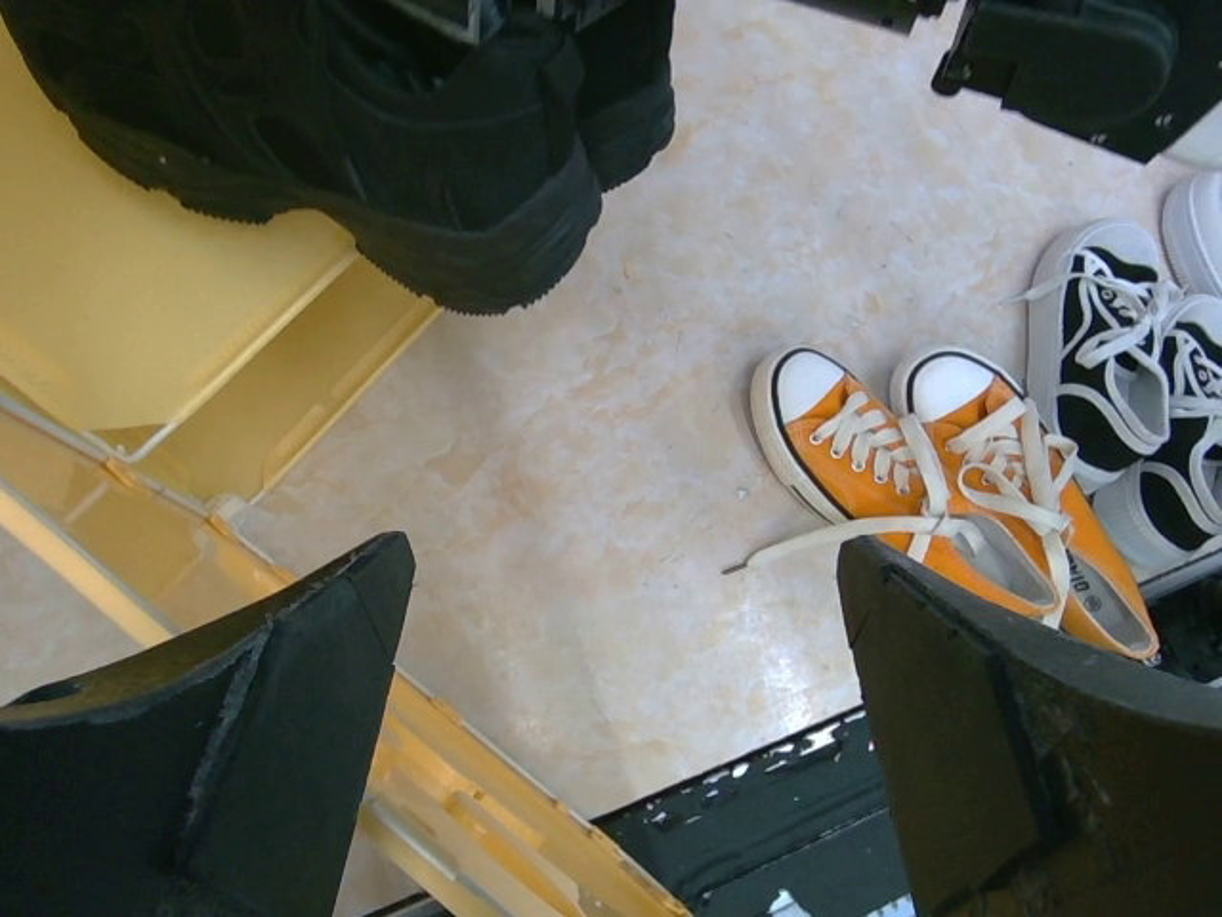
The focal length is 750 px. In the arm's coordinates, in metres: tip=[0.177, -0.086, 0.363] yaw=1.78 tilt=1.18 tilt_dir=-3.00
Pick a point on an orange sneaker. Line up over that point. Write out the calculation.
Orange sneaker: at (1012, 467)
Spot straight below the gripper: (534, 648)
Offset right in the image ≈ 0.311 m
Offset up in the image ≈ 0.119 m
Image right, in the arm's axes = (cos(yaw), sin(yaw)) = (cos(1.78), sin(1.78)) = (-0.208, 0.978)
Image up, in the arm's axes = (-sin(yaw), cos(yaw)) = (-0.978, -0.208)
Move = offset right × image right + offset up × image up = 0.311 × (-0.208, 0.978) + 0.119 × (-0.978, -0.208) = (-0.181, 0.279) m
Target = tip + move = (0.177, -0.086) + (-0.181, 0.279) = (-0.004, 0.193) m
Distance to move = √((-0.181)² + 0.279²) = 0.333 m
Lined up to begin with (within 0.02 m)? 0.333 ≥ 0.02, so no
